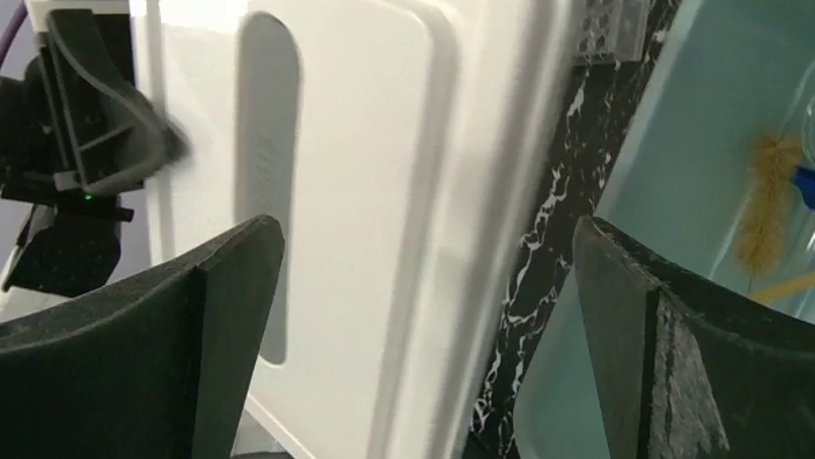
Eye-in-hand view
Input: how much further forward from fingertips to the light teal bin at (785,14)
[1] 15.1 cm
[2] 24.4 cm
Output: [1] 15.1 cm
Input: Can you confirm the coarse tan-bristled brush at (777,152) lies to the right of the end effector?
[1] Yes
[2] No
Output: [1] Yes
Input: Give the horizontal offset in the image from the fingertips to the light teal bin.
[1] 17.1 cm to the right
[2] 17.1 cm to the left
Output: [1] 17.1 cm to the right
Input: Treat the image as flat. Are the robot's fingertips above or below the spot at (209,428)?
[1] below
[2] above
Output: [2] above
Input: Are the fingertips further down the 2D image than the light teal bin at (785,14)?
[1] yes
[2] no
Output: [1] yes
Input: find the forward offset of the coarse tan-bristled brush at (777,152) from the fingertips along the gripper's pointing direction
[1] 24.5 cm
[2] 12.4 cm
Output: [2] 12.4 cm
